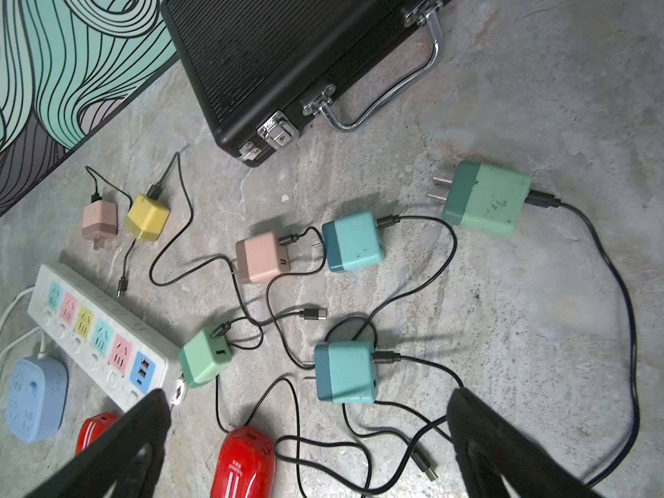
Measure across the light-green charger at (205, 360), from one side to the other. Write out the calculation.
Actual size: about 4.4 cm
Opposite edges: (188, 341), (218, 374)
Size in the image = sqrt((218 - 188)^2 + (374 - 341)^2) = 45 px
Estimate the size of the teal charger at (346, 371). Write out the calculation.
Actual size: about 4.8 cm
Opposite edges: (315, 373), (377, 371)
Size in the image = sqrt((377 - 315)^2 + (373 - 371)^2) = 62 px
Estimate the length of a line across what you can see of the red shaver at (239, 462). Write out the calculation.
Actual size: about 5.2 cm
Opposite edges: (217, 459), (275, 469)
Size in the image = sqrt((275 - 217)^2 + (469 - 459)^2) = 59 px
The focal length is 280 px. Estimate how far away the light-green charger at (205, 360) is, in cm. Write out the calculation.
Depth = focal length * actual size / size in the image = 280 * 4.4 / 45 = 27.4 cm
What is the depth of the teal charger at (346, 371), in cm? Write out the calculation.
Depth = focal length * actual size / size in the image = 280 * 4.8 / 62 = 21.7 cm
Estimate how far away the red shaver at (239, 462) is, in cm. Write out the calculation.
Depth = focal length * actual size / size in the image = 280 * 5.2 / 59 = 24.7 cm
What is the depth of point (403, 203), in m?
0.242
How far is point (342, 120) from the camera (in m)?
0.275
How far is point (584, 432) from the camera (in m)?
0.179
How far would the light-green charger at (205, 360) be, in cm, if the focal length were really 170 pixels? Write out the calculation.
Depth = focal length * actual size / size in the image = 170 * 4.4 / 45 = 16.6 cm
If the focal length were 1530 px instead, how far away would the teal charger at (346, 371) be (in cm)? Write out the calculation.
Depth = focal length * actual size / size in the image = 1530 * 4.8 / 62 = 118.5 cm
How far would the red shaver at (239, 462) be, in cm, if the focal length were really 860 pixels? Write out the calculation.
Depth = focal length * actual size / size in the image = 860 * 5.2 / 59 = 75.8 cm
